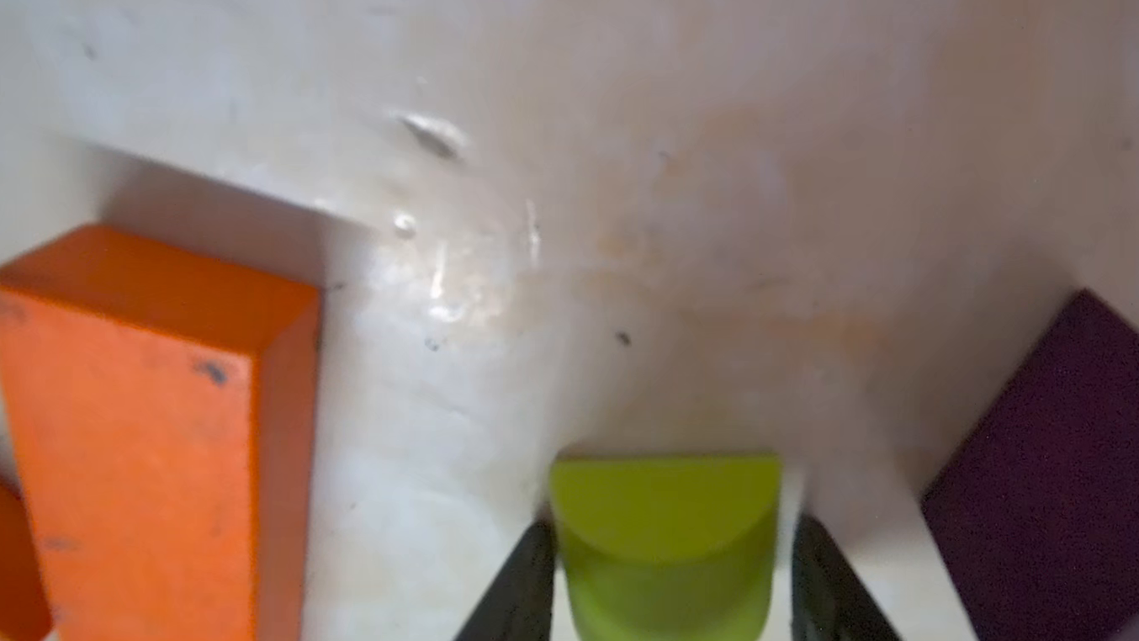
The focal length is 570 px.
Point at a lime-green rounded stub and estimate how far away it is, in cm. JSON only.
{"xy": [665, 568], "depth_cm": 7.9}
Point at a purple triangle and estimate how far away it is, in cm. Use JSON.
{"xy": [1110, 507], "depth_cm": 6.6}
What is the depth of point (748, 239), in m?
0.07
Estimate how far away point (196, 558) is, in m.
0.08
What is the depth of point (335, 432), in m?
0.09
